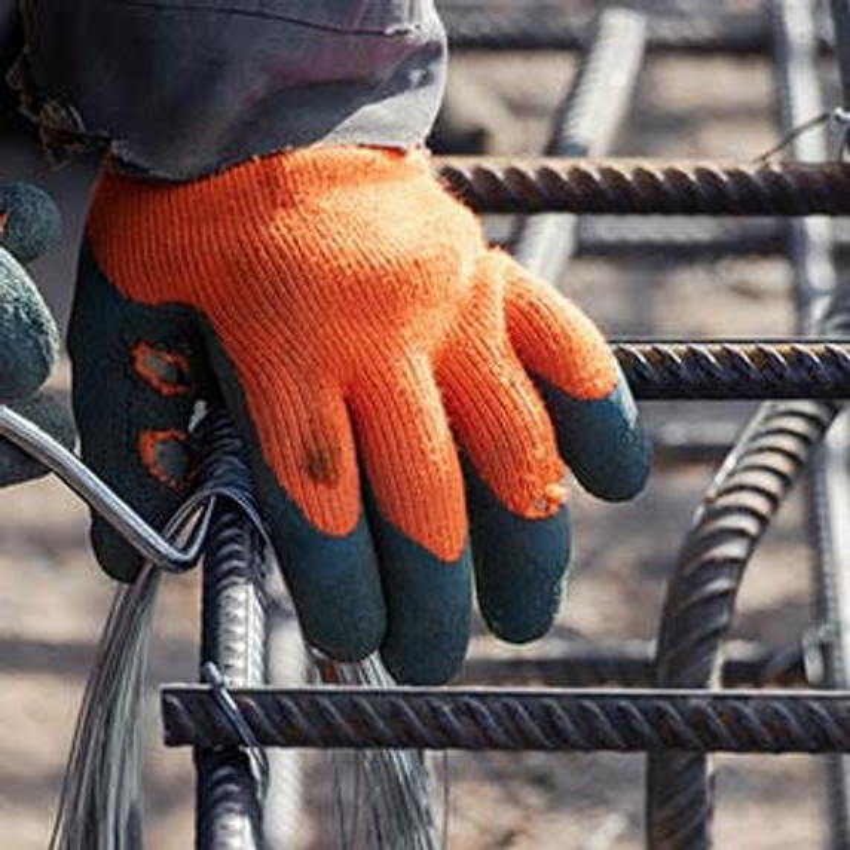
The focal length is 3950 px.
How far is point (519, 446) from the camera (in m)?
1.15
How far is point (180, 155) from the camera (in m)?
1.22
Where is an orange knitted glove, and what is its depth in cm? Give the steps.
Pixel: (352, 390)
Edge pixels: (94, 198), (566, 550)
Size in pixels = √((566 - 94)² + (550 - 198)²) = 589 px
Real size ≈ 17.5 cm
Distance from the camera = focal length × real size / size in pixels = 3950 × 17.5 / 589 = 117.4 cm
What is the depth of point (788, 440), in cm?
152.8
